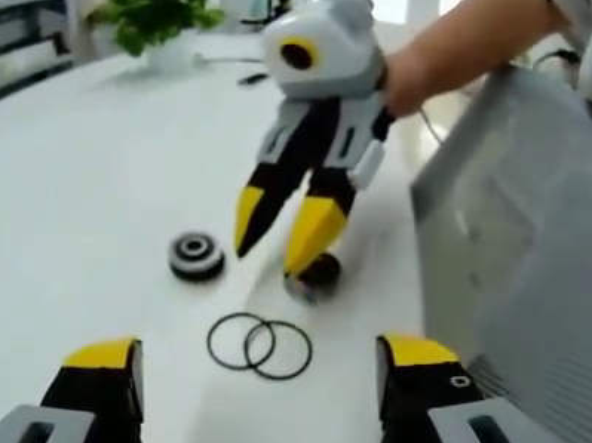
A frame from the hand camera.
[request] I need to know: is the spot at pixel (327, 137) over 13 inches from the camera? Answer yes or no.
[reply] no
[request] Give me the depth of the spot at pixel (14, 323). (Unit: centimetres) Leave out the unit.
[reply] 15.9
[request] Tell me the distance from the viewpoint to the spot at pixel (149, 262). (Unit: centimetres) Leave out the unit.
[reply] 23.4
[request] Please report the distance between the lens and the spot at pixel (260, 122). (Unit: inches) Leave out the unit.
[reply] 19.2
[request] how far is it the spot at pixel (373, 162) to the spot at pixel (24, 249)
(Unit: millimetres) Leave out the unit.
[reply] 313
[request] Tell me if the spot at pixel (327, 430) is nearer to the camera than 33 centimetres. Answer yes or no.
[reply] yes
